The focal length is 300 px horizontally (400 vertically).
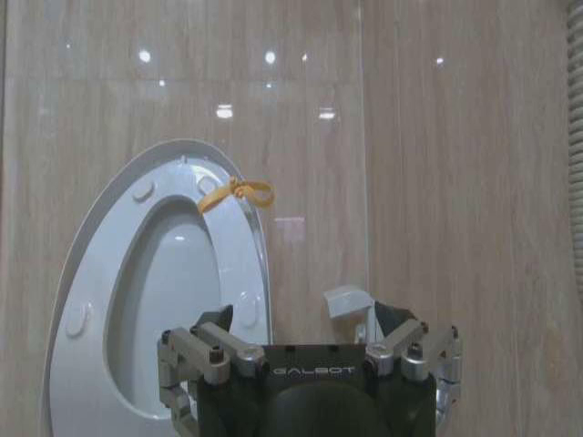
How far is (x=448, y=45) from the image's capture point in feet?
1.673

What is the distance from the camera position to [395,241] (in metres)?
0.727

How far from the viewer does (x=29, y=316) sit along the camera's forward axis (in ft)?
2.733

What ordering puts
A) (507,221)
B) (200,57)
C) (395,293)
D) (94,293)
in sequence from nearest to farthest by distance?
1. (507,221)
2. (94,293)
3. (395,293)
4. (200,57)

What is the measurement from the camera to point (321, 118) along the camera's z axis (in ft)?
3.147

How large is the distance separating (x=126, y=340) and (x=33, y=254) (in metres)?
0.535

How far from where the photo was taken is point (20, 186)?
861mm

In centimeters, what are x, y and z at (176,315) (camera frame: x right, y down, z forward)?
(-23.0, 13.4, 57.0)

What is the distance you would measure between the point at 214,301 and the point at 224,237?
0.321 feet

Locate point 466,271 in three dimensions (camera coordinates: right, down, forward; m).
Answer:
(0.266, 0.057, 0.463)

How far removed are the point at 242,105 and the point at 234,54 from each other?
0.413ft

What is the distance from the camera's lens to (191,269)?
0.586 meters

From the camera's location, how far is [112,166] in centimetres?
88.6

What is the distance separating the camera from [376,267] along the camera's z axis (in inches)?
33.64

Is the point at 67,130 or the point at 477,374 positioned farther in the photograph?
the point at 67,130

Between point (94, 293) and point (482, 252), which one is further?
point (94, 293)

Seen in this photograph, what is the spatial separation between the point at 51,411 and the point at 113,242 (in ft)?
0.760
